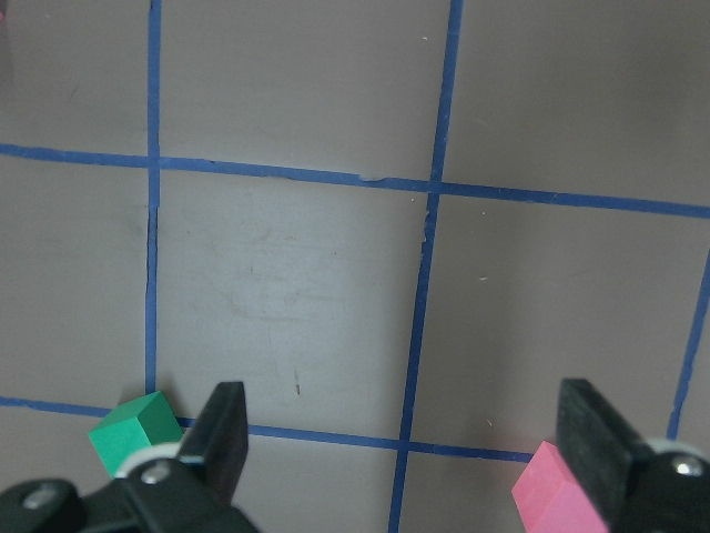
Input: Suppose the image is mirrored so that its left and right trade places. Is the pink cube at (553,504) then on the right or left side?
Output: left
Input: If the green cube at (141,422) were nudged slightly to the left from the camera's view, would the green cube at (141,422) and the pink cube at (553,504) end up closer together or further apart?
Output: further apart
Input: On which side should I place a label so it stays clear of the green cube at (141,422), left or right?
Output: right
